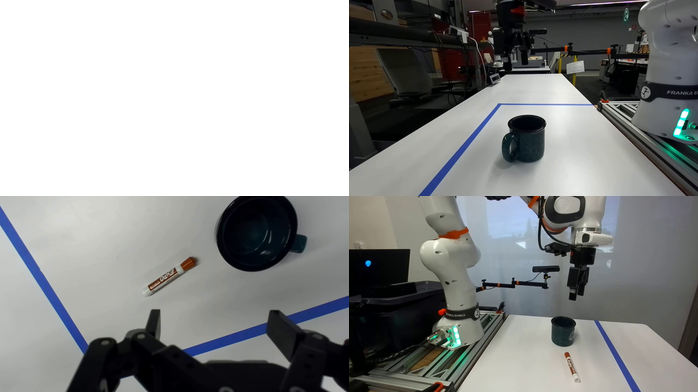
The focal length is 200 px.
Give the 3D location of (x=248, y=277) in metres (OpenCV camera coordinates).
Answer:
(0.135, -0.033, 0.373)

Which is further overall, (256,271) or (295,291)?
(295,291)

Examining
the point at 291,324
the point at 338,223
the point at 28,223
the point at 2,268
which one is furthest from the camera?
the point at 2,268

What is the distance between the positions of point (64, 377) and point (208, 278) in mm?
433

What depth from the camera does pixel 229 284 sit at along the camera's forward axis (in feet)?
1.25

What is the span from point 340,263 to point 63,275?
519 millimetres

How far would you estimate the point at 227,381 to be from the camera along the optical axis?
7.5 centimetres

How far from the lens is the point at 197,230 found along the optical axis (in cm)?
35.5

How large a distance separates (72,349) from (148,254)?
0.29 metres

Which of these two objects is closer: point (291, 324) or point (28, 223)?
point (291, 324)

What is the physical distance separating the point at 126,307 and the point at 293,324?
0.34m

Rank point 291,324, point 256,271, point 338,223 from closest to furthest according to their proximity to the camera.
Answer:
1. point 291,324
2. point 256,271
3. point 338,223

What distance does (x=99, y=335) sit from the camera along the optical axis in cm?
44.7

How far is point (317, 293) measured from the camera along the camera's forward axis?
370 mm

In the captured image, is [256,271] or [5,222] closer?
[256,271]

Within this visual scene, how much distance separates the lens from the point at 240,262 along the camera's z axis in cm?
28.4

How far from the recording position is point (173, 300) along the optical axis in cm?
40.2

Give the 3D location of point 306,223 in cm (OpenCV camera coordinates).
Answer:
(21.9, -11.9, 33.5)

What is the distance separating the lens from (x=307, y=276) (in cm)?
36.3

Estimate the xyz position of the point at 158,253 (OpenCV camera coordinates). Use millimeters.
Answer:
(-32, -77, 374)

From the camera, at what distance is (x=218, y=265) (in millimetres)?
371

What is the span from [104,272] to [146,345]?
32.4cm

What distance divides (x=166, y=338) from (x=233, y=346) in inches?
5.57
